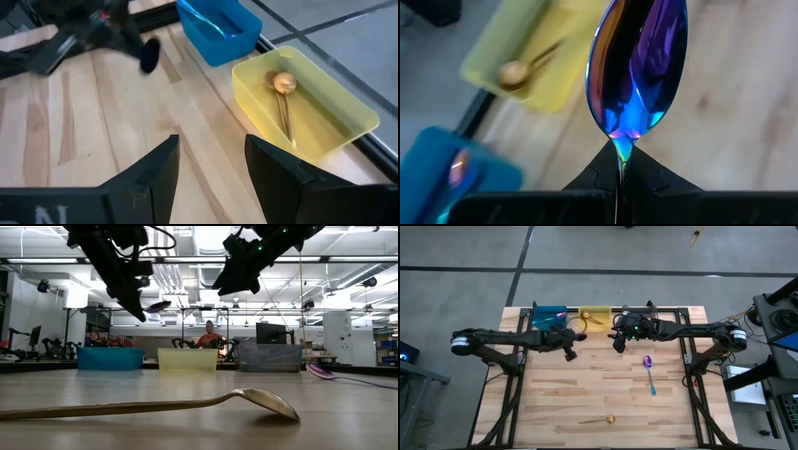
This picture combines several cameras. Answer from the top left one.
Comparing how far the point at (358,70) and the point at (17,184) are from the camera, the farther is the point at (358,70).
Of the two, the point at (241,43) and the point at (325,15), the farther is the point at (325,15).
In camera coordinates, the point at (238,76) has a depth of 34.6 cm.
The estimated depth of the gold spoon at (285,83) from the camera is 35.9 cm.
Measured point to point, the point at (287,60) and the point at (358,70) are 155.6 cm apart.
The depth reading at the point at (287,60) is 36.5 cm.
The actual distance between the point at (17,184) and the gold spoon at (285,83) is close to 46.9 cm.
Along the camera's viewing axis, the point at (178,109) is 37.3 cm out.
